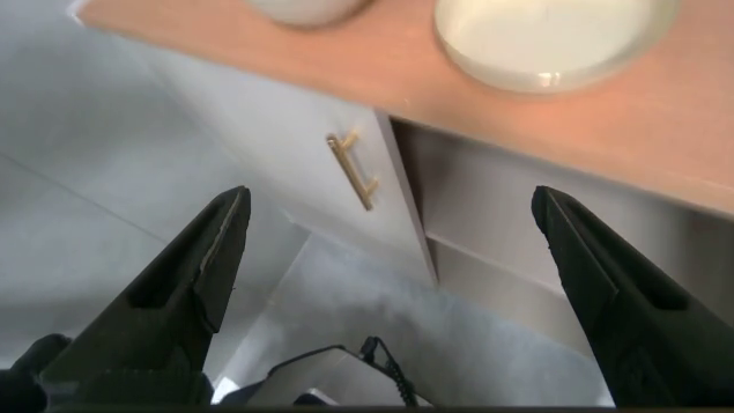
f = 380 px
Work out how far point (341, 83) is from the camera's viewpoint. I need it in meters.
0.300 m
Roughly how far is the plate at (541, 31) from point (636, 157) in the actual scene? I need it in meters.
0.118 m
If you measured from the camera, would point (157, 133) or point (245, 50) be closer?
point (245, 50)
